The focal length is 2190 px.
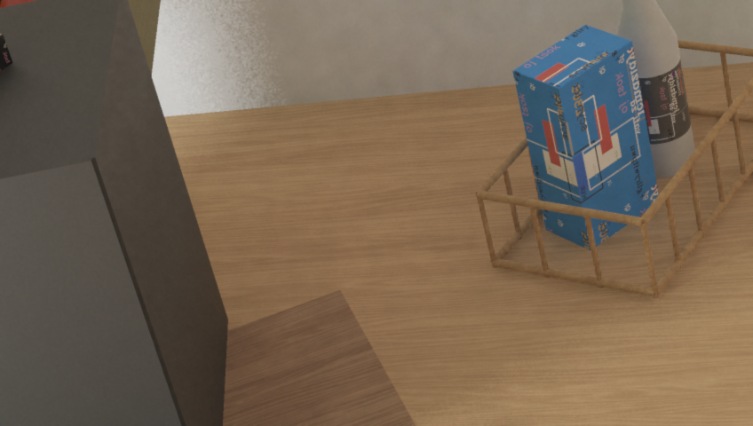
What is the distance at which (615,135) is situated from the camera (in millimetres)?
2036

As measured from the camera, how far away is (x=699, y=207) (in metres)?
2.026

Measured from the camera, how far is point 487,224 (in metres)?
2.050

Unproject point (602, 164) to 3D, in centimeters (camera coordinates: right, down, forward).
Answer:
(21.0, -4.5, 203.7)

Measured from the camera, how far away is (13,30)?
6.126ft

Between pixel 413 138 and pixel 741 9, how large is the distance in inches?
14.31

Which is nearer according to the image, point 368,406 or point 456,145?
point 368,406

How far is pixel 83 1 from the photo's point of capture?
6.184 ft

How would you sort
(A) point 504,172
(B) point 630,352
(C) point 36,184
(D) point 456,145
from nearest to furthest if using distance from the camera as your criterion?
(C) point 36,184 < (B) point 630,352 < (A) point 504,172 < (D) point 456,145

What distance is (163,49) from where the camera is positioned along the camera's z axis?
2.404 meters

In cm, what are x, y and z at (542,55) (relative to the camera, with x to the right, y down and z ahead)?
(15.3, -14.5, 202.2)

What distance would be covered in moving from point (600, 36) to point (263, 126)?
1.626ft

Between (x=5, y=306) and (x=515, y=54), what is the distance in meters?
0.784

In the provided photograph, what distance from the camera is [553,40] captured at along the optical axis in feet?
7.579

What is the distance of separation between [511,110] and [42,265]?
2.421 ft

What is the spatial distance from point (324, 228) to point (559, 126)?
12.22 inches

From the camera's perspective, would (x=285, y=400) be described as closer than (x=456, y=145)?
Yes

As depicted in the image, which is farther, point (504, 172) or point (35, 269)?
point (504, 172)

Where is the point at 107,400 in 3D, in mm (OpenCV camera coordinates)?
(-218, 152, 1780)

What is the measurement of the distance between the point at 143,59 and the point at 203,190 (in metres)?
0.395

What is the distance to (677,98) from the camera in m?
2.099

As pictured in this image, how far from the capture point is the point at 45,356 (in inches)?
69.04

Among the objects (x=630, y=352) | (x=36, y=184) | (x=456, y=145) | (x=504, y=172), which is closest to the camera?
(x=36, y=184)
